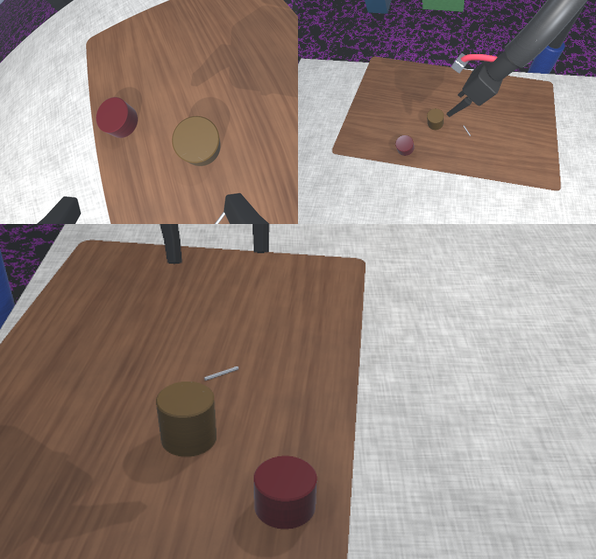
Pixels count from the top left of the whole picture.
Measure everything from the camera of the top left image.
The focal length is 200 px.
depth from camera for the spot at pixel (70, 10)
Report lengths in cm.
I'd say 50.2 centimeters.
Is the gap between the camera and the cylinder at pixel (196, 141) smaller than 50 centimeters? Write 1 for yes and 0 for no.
1
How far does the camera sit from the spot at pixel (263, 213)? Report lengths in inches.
The camera is 7.9 inches from the spot at pixel (263, 213).
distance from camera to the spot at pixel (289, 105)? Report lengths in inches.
The spot at pixel (289, 105) sits about 9.0 inches away.
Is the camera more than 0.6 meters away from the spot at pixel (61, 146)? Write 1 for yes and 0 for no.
0
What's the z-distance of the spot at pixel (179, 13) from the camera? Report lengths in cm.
It's roughly 35.0 centimeters from the lens.
